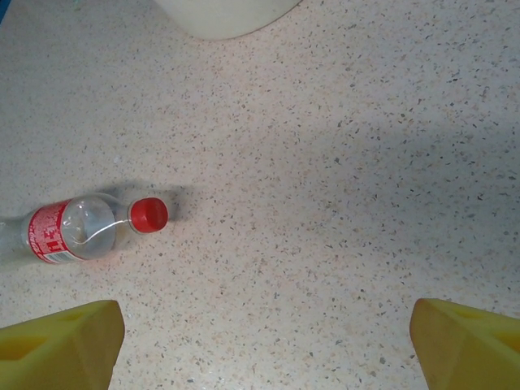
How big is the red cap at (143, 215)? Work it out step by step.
Actual size ~ 3.0 cm
Endpoints: (131, 219), (166, 210)
Size in pixels = sqrt((166 - 131)**2 + (219 - 210)**2) = 36 px
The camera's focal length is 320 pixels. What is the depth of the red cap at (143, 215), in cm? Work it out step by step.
Distance from the camera = focal length * actual size / size in pixels = 320 * 3.0 / 36 = 26.7 cm
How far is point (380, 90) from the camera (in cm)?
25.3
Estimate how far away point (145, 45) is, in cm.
40.3
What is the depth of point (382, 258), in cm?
21.8
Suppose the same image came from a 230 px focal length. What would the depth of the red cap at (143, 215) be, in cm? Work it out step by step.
Distance from the camera = focal length * actual size / size in pixels = 230 * 3.0 / 36 = 19.2 cm
